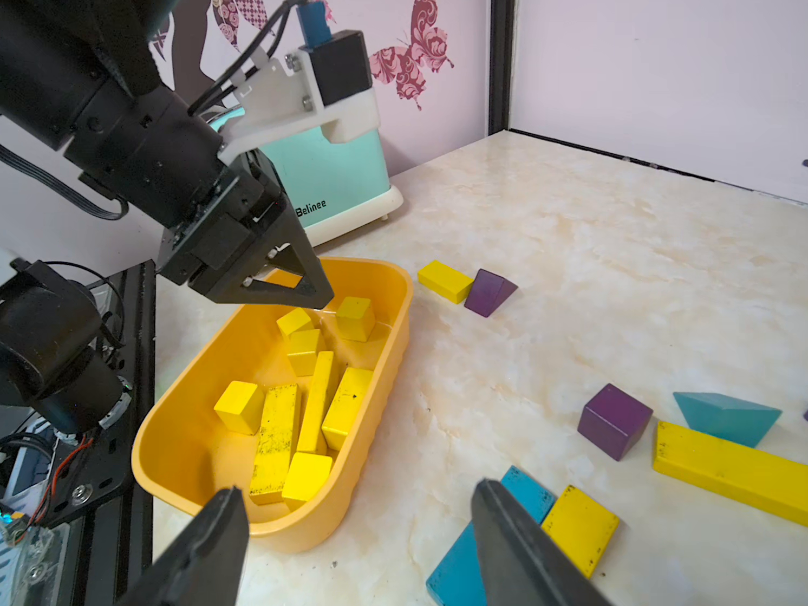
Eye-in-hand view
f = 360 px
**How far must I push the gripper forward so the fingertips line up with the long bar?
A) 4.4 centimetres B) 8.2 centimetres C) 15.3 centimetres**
B

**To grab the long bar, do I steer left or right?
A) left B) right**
B

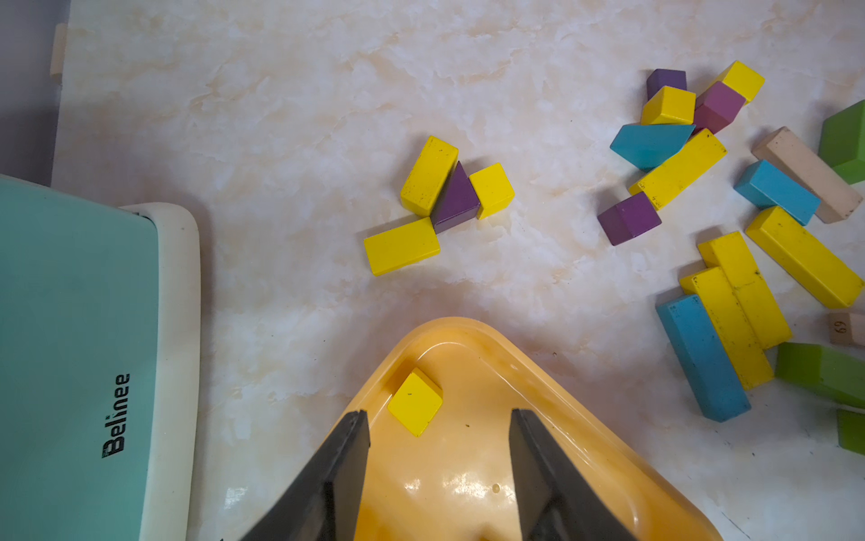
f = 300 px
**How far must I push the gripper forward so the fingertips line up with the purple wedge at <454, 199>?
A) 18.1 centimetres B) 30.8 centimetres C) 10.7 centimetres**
A

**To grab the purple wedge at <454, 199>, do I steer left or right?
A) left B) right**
B

